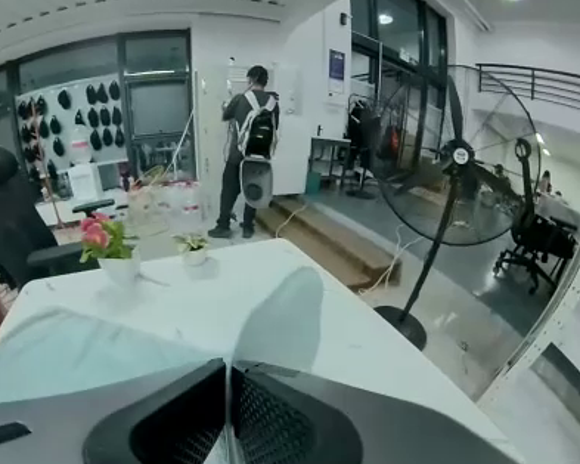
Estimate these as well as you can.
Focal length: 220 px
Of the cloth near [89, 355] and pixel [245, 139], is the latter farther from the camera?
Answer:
yes
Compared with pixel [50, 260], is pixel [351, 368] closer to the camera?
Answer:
yes
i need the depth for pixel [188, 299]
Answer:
36.3 cm
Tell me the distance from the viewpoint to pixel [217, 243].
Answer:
212.9 cm
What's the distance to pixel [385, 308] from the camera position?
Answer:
149.7 cm
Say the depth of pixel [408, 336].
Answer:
128.4 cm
